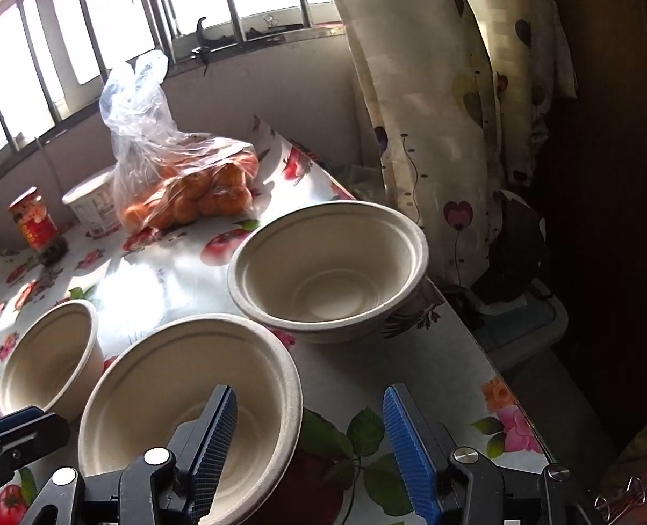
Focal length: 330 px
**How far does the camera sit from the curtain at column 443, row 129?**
39 centimeters.

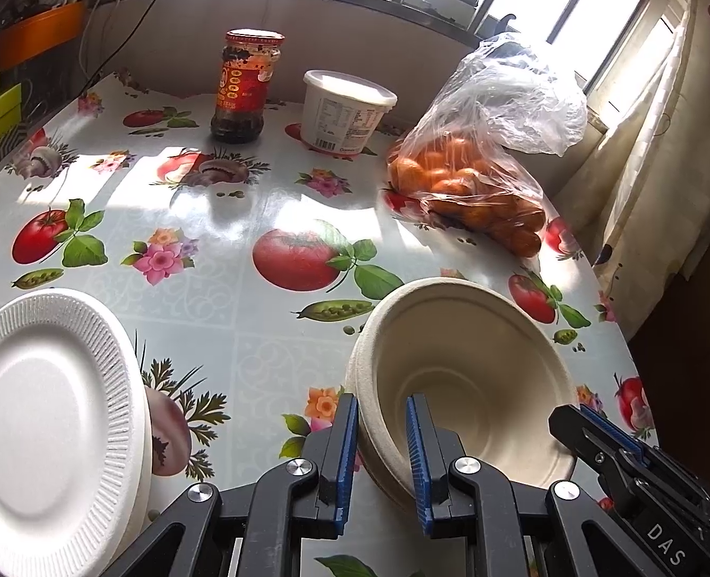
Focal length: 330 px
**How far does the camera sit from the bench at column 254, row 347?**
19 centimeters.

